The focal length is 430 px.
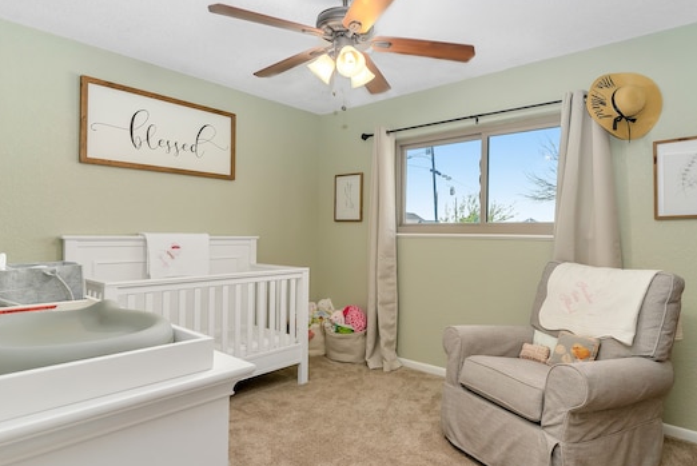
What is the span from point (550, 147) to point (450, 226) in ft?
2.95

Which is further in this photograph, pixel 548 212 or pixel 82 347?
pixel 548 212

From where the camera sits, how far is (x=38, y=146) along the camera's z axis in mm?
2550

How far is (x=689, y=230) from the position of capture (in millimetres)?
2163

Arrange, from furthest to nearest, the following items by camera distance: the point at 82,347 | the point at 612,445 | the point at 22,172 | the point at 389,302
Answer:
the point at 389,302 → the point at 22,172 → the point at 612,445 → the point at 82,347

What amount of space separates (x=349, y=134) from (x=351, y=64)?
2083 millimetres

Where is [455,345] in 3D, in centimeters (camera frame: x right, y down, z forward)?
(55, 57, 218)

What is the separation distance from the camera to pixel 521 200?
2.92m

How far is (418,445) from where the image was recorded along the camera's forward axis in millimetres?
2166

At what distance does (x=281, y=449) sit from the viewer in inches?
84.3

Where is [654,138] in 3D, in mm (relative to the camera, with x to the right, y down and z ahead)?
(1704, -527, 2259)

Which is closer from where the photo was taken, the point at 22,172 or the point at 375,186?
the point at 22,172

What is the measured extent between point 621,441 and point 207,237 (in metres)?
2.67

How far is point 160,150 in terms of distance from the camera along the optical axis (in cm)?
303

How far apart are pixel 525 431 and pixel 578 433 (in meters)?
0.21

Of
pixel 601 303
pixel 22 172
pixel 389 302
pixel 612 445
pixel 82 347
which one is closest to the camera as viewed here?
pixel 82 347

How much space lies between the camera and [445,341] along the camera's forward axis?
2257 mm

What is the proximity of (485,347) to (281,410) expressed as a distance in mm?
1230

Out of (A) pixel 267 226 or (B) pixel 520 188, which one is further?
(A) pixel 267 226

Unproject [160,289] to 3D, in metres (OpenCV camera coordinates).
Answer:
(-0.99, 0.29, 2.35)

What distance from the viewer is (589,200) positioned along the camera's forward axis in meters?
2.45

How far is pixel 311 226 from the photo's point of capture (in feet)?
13.4

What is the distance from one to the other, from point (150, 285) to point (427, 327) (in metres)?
1.95
